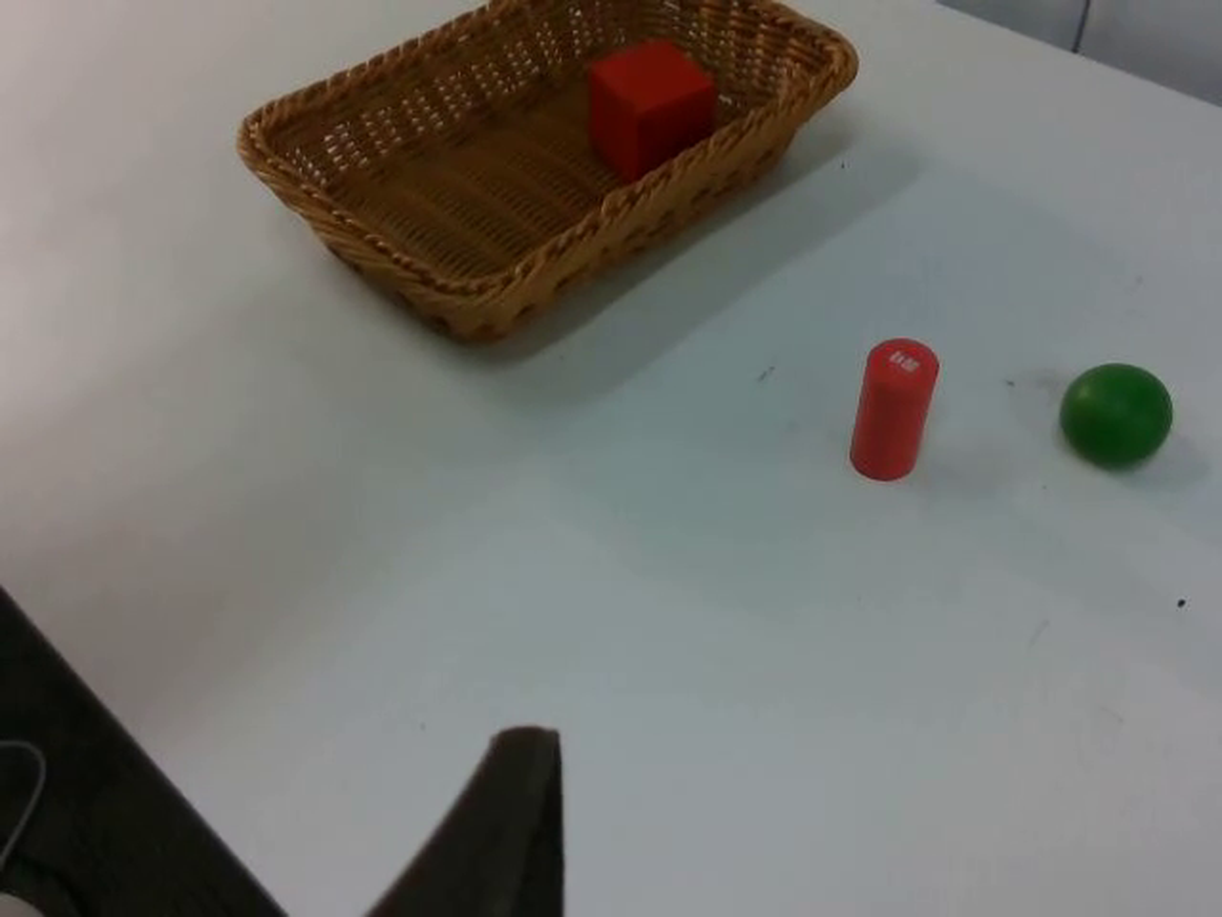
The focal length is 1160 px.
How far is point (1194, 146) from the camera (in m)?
0.662
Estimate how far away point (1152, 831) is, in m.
0.399
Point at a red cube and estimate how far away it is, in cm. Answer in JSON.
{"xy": [652, 96], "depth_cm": 58.7}
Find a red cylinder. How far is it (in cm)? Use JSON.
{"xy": [902, 367], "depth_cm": 46.7}
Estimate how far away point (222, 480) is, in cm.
51.6
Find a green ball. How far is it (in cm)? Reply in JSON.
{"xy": [1117, 405], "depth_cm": 48.2}
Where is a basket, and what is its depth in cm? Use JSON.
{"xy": [440, 163], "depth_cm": 64.4}
